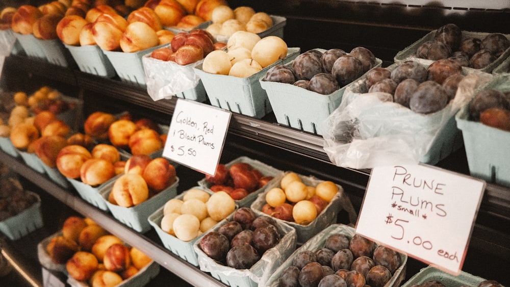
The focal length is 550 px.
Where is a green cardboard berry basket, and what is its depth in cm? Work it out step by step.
Location: (302, 104)
Edges: (269, 102), (379, 66)
Size in pixels = √((379 − 269)² + (102 − 66)²) = 116 px
True size ≈ 16.1 cm
Depth = focal length × true size ÷ size in pixels = 550 × 16.1 ÷ 116 = 76.3 cm
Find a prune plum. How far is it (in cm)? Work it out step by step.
Location: (428, 98)
Edges: (409, 106), (445, 91)
Size in pixels = √((445 − 409)² + (106 − 91)²) = 39 px
True size ≈ 4.6 cm
Depth = focal length × true size ÷ size in pixels = 550 × 4.6 ÷ 39 = 64.9 cm
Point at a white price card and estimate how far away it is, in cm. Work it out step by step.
Location: (422, 212)
Edges: (365, 197), (472, 227)
Size in pixels = √((472 − 365)² + (227 − 197)²) = 111 px
True size ≈ 13.6 cm
Depth = focal length × true size ÷ size in pixels = 550 × 13.6 ÷ 111 = 67.4 cm
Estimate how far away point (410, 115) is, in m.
0.65
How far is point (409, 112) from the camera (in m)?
0.65
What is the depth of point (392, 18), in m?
0.98
